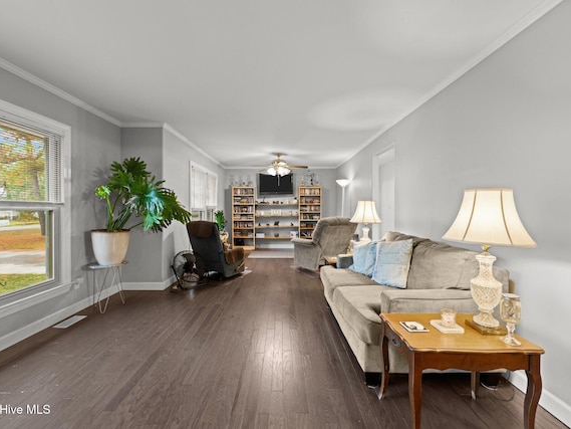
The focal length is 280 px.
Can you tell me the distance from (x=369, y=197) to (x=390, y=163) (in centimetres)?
72

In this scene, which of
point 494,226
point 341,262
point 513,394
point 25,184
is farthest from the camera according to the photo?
point 341,262

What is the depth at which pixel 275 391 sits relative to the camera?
1.94 meters

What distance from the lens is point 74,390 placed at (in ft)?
6.33

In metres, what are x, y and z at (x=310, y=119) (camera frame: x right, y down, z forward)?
(0.36, -1.40, 4.13)

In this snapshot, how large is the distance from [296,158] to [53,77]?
16.5 ft

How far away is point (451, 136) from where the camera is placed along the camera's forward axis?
2.84m

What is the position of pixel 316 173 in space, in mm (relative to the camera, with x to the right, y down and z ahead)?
(943, -1257, 8608)

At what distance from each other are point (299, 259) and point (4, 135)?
464 cm

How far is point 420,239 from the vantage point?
2973 millimetres

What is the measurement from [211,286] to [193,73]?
315cm

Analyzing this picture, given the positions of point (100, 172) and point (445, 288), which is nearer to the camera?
point (445, 288)

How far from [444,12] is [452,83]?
109 centimetres

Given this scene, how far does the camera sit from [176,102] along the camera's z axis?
11.4 ft

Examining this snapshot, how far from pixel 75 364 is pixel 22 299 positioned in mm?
1020

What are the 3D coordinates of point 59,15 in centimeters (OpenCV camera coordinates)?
(-155, -136, 189)

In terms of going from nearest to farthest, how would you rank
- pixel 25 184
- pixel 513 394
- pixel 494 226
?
pixel 494 226 < pixel 513 394 < pixel 25 184

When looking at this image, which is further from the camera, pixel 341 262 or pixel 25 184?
pixel 341 262

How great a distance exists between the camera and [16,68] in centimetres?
257

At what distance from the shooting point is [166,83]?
2949 millimetres

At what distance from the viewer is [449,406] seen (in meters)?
1.82

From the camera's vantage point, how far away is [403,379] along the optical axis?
6.97 ft

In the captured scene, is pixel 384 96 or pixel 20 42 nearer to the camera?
pixel 20 42
